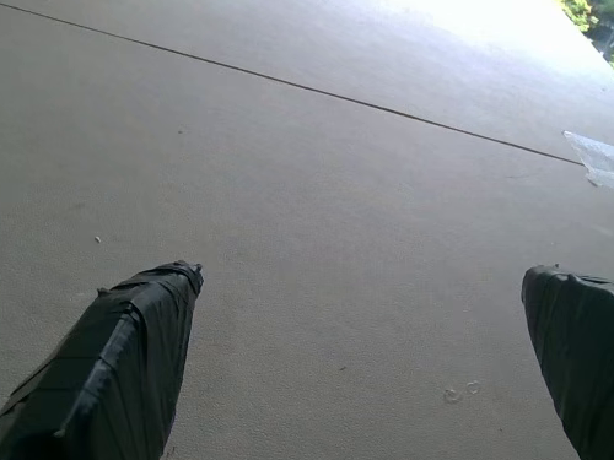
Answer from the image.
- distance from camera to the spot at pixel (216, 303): 16.3 cm
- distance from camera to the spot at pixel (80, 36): 26.2 cm
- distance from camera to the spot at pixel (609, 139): 39.6 cm
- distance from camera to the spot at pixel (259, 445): 13.3 cm
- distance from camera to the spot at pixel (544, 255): 24.5 cm
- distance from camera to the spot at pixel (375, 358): 16.6 cm
